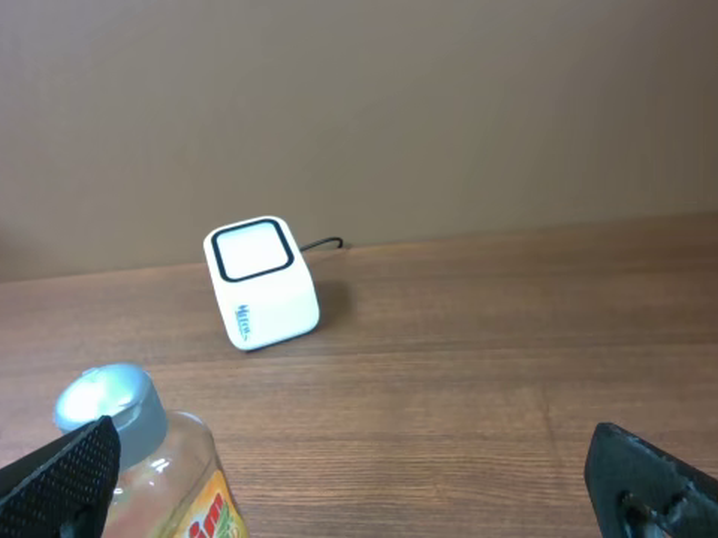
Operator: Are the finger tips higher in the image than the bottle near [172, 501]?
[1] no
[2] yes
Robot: [2] yes
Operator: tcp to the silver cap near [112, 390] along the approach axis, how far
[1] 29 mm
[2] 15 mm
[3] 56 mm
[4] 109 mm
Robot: [3] 56 mm
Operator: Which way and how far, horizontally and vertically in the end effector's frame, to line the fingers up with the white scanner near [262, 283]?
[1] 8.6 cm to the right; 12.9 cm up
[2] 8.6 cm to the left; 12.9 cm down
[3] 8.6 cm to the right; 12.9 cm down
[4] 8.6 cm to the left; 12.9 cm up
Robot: [2] 8.6 cm to the left; 12.9 cm down
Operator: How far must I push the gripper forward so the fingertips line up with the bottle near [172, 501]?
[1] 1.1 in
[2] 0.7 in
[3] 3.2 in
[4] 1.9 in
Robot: [4] 1.9 in
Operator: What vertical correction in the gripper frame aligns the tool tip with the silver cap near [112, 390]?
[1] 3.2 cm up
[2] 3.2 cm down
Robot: [2] 3.2 cm down
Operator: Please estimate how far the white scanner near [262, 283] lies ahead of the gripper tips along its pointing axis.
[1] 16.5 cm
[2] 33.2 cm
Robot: [2] 33.2 cm
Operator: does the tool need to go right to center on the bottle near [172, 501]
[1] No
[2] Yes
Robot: [1] No
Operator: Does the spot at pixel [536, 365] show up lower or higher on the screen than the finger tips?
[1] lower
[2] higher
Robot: [2] higher
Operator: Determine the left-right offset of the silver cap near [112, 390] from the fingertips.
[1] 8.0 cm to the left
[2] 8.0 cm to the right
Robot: [1] 8.0 cm to the left
